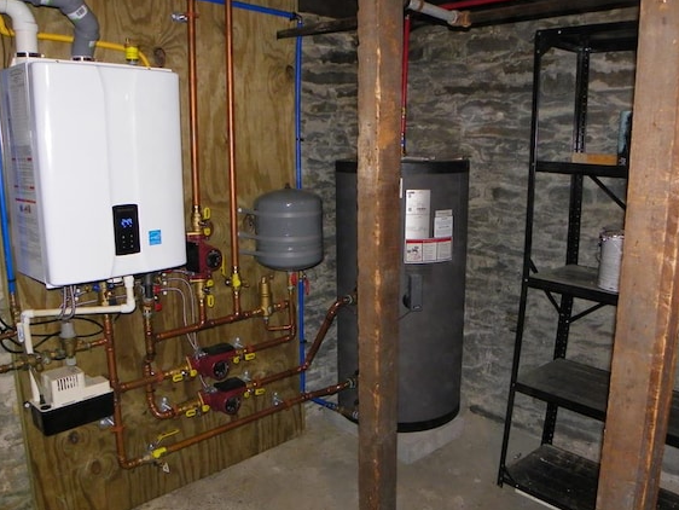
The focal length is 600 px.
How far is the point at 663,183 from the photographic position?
1.01m

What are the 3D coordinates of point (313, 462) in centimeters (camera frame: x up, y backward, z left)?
(-101, -292, 13)

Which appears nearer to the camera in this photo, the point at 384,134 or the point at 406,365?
the point at 384,134

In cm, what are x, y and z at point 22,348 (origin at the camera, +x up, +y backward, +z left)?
(-34, -222, 116)

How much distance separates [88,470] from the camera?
2.43 m

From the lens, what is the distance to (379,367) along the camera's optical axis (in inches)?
59.6

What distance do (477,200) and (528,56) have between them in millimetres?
732

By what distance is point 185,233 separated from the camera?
2.37 meters

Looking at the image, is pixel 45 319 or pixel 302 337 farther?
pixel 302 337

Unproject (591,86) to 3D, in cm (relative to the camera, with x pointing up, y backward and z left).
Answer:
(74, -262, -111)

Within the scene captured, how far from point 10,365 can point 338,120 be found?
1.85 meters

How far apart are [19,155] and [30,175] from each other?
10 centimetres

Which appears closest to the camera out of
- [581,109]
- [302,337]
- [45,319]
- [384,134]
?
[384,134]

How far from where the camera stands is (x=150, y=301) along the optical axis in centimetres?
238

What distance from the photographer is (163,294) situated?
254 cm

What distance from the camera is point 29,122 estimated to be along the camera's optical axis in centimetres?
184

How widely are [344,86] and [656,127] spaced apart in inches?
88.0

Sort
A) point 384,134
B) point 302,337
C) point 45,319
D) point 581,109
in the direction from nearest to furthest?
point 384,134 → point 45,319 → point 581,109 → point 302,337

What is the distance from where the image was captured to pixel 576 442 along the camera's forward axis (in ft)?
9.51

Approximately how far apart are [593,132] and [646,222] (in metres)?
1.78

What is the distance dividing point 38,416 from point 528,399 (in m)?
2.27

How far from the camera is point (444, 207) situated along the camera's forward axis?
8.86 feet

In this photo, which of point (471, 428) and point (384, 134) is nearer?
point (384, 134)
